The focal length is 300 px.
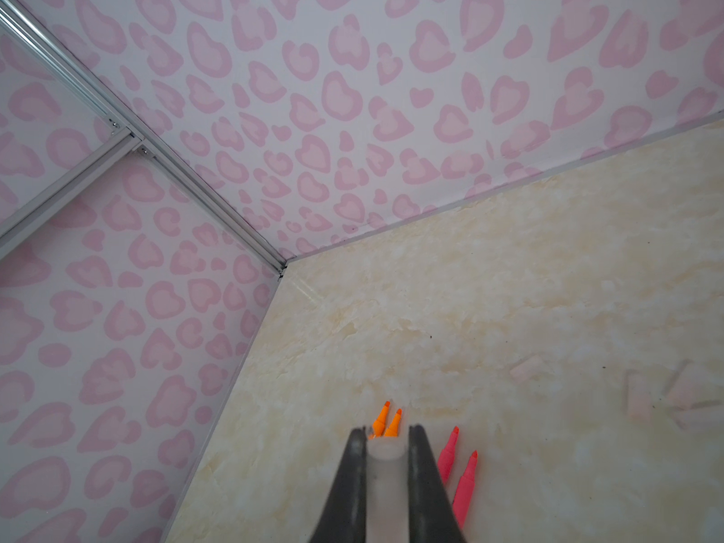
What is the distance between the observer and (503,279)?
412 mm

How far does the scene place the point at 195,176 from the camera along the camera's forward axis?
0.71 metres

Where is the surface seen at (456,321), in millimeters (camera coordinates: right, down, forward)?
(134, 66, 418)

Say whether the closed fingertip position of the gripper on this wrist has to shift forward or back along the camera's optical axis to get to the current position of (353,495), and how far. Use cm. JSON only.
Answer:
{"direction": "back", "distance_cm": 2.7}

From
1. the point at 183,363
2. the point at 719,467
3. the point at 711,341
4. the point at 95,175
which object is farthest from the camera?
the point at 183,363

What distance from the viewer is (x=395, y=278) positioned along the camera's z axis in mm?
543

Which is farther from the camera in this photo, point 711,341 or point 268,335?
point 268,335

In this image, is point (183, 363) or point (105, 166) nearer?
point (105, 166)

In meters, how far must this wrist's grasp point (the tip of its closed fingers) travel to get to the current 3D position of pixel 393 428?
0.31

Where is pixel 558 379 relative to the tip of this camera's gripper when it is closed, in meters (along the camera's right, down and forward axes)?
(0.202, 0.056, 0.212)

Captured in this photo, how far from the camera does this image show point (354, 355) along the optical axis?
49.3cm

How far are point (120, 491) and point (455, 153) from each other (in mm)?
783

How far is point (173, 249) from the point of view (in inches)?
26.68

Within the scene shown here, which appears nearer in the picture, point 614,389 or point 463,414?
point 614,389

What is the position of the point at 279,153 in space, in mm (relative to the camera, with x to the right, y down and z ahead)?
(-161, -221, 622)

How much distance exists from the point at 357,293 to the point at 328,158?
0.26 m

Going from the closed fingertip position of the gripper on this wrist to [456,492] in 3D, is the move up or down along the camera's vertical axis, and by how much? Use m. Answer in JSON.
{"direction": "down", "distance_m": 0.153}

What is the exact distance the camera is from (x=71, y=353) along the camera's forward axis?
0.53 meters

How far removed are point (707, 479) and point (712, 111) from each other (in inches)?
18.08

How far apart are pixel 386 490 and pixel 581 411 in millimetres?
299

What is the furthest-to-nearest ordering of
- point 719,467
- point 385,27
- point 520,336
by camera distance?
point 385,27 → point 520,336 → point 719,467

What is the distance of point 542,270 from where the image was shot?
1.269ft

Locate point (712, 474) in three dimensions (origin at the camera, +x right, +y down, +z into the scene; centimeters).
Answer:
(26.7, 14.5, 21.0)

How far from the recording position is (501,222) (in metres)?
0.48

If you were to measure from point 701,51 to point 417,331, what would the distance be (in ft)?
1.63

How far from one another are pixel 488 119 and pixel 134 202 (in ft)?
2.22

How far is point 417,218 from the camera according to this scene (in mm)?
626
